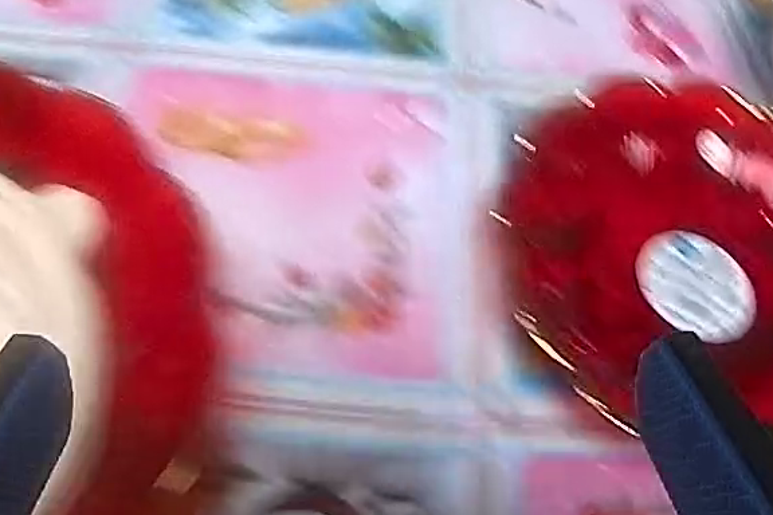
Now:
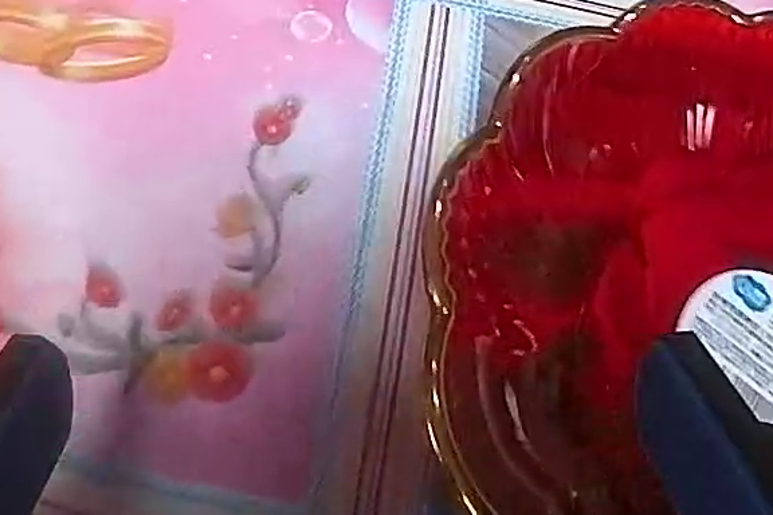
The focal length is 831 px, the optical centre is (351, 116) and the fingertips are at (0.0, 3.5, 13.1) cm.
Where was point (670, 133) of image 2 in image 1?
[621, 159]
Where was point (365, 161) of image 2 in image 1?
[444, 195]
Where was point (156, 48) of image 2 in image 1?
[296, 139]
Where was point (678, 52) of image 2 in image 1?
[621, 114]
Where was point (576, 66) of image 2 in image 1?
[560, 129]
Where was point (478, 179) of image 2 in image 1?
[519, 191]
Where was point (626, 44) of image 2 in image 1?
[589, 112]
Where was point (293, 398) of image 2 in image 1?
[427, 327]
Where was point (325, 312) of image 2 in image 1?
[437, 280]
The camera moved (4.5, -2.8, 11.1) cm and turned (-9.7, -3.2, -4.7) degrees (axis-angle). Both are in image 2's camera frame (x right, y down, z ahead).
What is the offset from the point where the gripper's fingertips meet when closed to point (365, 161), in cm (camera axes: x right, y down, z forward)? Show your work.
In image 1: (444, 195)
Lens distortion: small
Without the rotation = (444, 195) rotated by (9.7, 3.2, 4.7) degrees = (490, 63)
Disparity in x = 490 - 365 = 125 px
Pixels from centre = 490 - 351 = 139 px
Depth = (focal length × move right - pixels from centre × move ahead) / disparity = (831 × 4.5 - 139 × 11.1) / 125 = (3739.5 - 1542.9) / 125 = 2196.6 / 125 = 17.6 cm
Right of the camera = (x - centre x) × depth / focal length = (365 - 351) × 17.6 / 831 = 0.3 cm
Down from the camera = (y - centre y) × depth / focal length = (161 - 116) × 17.6 / 831 = 1.0 cm
Offset = (right, down, depth) - fingertips = (0.3, 1.0, 17.6) - (0.0, 3.5, 13.1) = (0.3, -2.5, 4.5) cm
Between the fingers? no
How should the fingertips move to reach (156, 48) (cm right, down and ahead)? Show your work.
In image 1: (296, 139)
Lens distortion: small
Without the rotation = (296, 139) rotated by (9.7, 3.2, 4.7) degrees = (346, -5)
Disparity in x = 346 - 156 = 190 px
Pixels from centre = 346 - 351 = -5 px
Depth = (focal length × move right - pixels from centre × move ahead) / disparity = (831 × 4.5 - (-5) × 11.1) / 190 = (3739.5 - (-55.5)) / 190 = 3795 / 190 = 20.0 cm
Right of the camera = (x - centre x) × depth / focal length = (156 - 351) × 20.0 / 831 = -4.7 cm
Down from the camera = (y - centre y) × depth / focal length = (48 - 116) × 20.0 / 831 = -1.6 cm
Offset = (right, down, depth) - fingertips = (-4.7, -1.6, 20.0) - (0.0, 3.5, 13.1) = (-4.7, -5.1, 6.9) cm
Between the fingers? no
